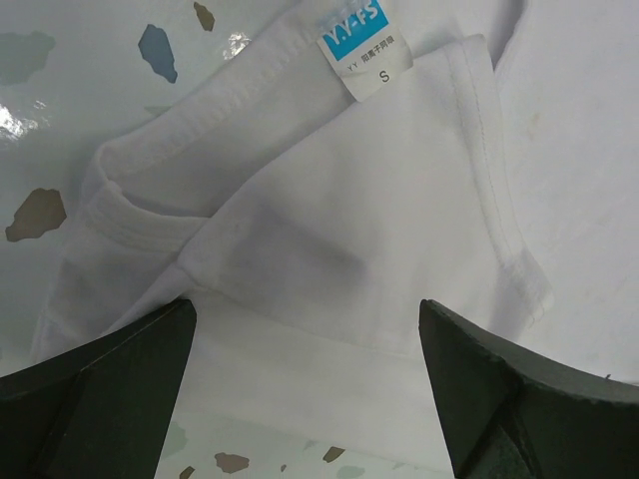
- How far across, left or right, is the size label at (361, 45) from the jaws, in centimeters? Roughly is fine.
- I'd say 2 centimeters to the right.
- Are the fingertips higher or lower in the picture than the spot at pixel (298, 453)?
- The fingertips are higher in the picture.
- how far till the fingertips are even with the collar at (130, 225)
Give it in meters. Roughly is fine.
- Approximately 0.01 meters.
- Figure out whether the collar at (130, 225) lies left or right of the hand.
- The answer is left.
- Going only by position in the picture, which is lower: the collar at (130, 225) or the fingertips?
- In the picture, the fingertips appear lower than the collar at (130, 225).
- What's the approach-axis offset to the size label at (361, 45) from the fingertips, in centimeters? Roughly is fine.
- Estimated 6 centimeters.
